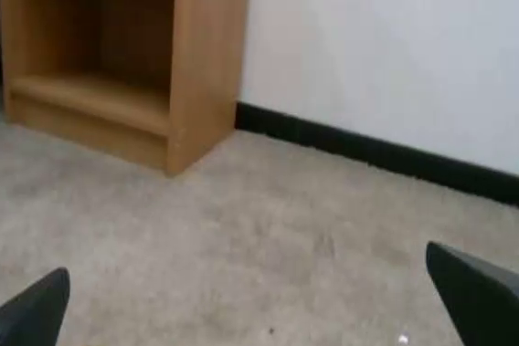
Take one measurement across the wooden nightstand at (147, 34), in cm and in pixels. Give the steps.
Real span ≈ 49.7 cm
Opposite edges: (0, 34), (244, 34)
Apparent span = 244 − 0 = 244 px
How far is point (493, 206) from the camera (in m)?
0.884
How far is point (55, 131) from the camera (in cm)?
91.1
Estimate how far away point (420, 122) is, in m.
0.925
